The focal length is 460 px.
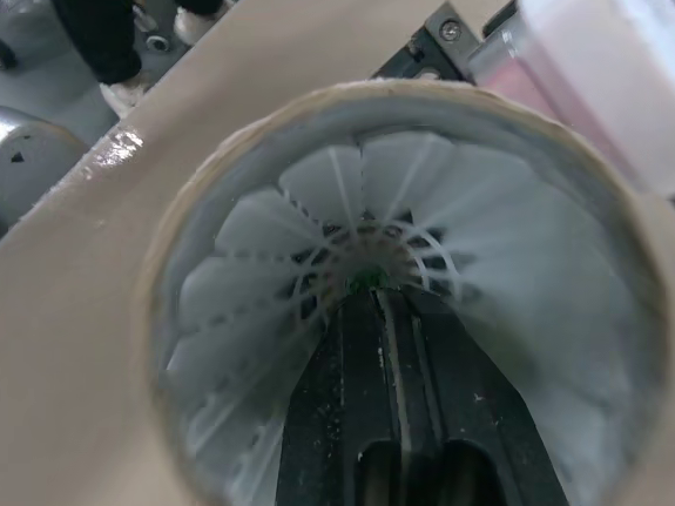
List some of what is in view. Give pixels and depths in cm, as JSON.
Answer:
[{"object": "white shuttlecock", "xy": [264, 250], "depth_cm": 8.6}]

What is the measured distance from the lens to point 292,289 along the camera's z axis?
96mm

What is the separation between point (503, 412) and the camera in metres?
0.06

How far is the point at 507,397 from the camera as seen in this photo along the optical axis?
62 millimetres

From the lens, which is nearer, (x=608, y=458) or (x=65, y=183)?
(x=608, y=458)

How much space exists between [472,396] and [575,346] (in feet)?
0.11

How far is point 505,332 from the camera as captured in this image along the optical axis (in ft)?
0.30

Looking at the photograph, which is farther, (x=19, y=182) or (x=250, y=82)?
(x=19, y=182)

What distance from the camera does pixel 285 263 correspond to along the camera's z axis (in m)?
0.09

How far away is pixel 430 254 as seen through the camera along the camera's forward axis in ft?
0.33

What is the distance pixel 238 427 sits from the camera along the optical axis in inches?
3.18

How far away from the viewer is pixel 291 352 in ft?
0.31

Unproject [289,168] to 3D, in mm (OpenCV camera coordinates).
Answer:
(-8, -14, 78)

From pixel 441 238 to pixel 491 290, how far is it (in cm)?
1.5

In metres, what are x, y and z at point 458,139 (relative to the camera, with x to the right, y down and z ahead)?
(0.021, -0.019, 0.078)

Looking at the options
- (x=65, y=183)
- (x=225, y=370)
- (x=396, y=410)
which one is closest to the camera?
(x=396, y=410)

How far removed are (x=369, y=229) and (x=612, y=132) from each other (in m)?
0.05
